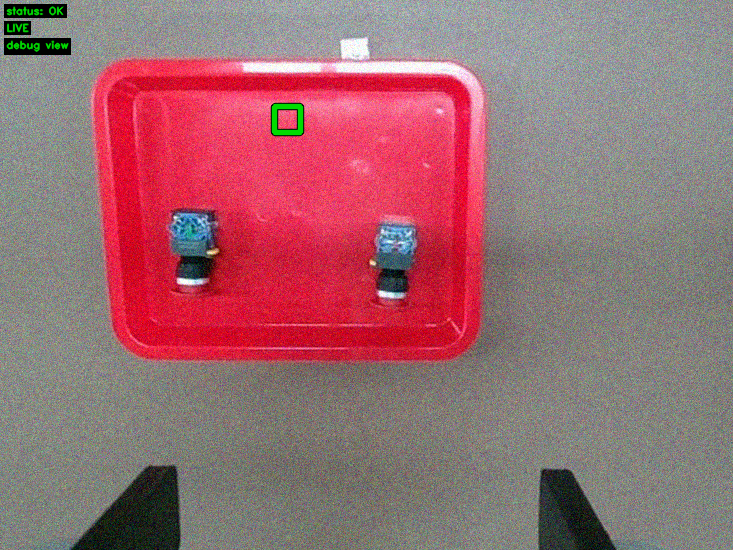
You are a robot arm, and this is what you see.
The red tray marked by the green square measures 33 cm across.
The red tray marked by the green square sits 54 cm from the camera.
